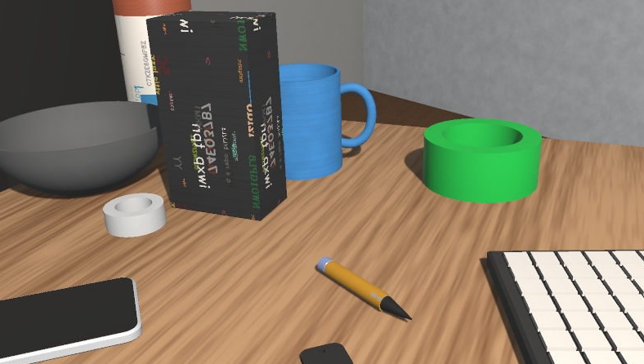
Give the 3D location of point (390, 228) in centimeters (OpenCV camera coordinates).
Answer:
(5.8, 4.0, 53.1)

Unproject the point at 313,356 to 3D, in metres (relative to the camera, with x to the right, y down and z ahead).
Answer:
(-0.005, 0.103, 0.371)

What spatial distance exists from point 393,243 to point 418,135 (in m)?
0.284

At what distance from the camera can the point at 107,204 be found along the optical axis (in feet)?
1.816

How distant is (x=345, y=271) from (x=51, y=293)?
206mm

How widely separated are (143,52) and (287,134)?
211 mm

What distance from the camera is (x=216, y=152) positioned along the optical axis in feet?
1.790

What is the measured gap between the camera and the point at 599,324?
0.373 meters

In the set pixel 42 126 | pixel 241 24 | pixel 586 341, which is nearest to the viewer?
pixel 586 341

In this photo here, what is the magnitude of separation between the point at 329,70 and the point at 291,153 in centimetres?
10.5

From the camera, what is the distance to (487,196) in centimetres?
57.0

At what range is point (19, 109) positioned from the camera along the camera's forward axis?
1.998 meters

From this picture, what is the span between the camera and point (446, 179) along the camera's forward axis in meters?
0.582

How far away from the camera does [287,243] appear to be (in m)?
0.513

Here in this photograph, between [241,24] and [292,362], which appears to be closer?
[292,362]

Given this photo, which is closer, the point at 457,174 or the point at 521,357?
the point at 521,357

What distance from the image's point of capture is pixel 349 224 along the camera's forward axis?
541 millimetres

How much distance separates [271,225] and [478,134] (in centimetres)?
24.3

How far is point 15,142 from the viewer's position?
66.2cm

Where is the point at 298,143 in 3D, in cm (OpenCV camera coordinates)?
(-2.3, -3.9, 62.7)

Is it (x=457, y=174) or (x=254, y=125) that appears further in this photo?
(x=457, y=174)

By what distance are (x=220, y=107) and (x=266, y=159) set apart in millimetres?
61

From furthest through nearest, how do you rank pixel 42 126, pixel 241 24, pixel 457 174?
pixel 42 126, pixel 457 174, pixel 241 24
